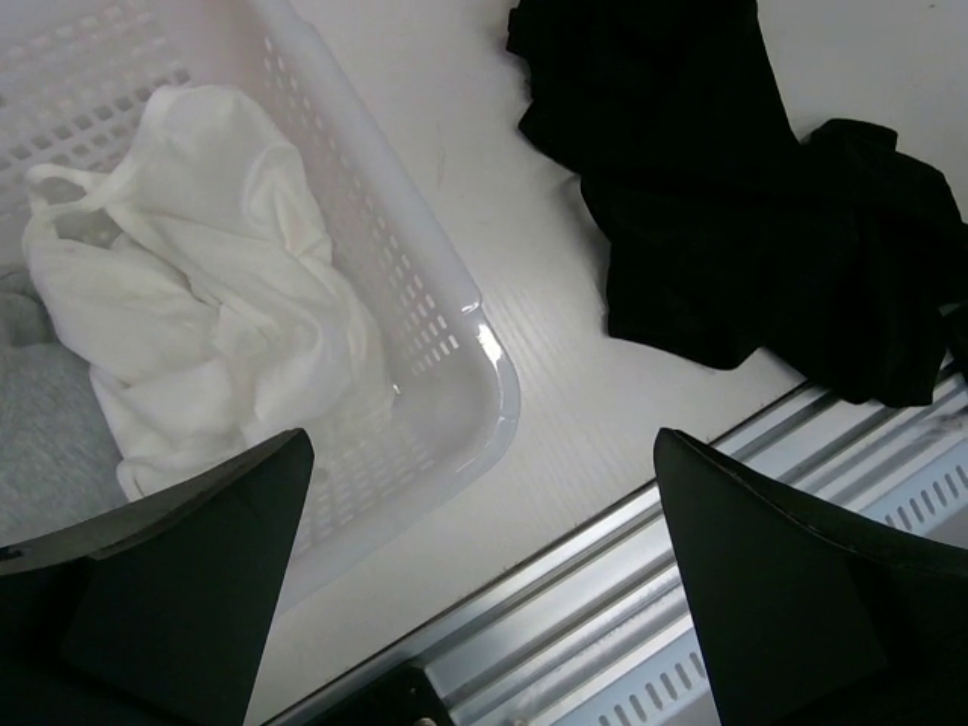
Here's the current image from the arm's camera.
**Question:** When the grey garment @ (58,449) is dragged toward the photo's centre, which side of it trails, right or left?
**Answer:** left

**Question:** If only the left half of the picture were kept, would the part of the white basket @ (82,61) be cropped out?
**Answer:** no

